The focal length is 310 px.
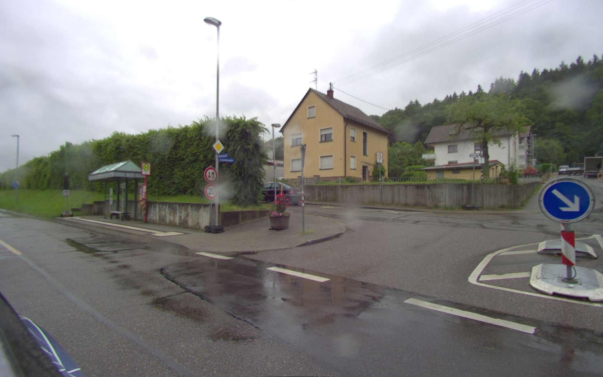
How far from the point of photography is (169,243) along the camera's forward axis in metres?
10.1

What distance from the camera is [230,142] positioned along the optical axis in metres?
14.3

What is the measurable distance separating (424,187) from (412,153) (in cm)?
6548

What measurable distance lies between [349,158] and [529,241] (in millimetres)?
26326

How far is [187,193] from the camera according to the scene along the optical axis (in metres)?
17.7

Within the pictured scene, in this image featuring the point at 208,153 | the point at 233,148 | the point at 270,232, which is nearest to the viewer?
the point at 270,232

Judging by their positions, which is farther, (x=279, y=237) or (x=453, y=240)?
(x=279, y=237)

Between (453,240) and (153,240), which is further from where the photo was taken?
(153,240)

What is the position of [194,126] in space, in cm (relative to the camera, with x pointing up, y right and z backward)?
(312, -541, -1661)

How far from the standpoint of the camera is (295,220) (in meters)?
13.0

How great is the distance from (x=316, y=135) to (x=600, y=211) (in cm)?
2865

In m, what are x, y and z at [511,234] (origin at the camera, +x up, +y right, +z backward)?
(-0.76, 3.54, -5.16)

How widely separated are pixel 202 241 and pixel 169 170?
10186mm

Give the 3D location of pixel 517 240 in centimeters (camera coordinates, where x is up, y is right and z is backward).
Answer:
(-84, 360, -511)

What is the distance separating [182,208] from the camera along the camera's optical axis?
13657 mm

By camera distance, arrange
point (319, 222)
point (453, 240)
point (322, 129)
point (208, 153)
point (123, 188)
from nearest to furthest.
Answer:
point (453, 240), point (319, 222), point (208, 153), point (123, 188), point (322, 129)

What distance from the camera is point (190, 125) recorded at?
54.3 ft

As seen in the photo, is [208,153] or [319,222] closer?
[319,222]

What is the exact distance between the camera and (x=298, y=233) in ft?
35.0

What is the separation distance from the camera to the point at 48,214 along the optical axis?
22.2 metres

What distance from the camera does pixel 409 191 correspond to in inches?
713

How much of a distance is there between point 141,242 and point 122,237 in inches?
76.9

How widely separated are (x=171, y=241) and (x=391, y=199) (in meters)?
13.1
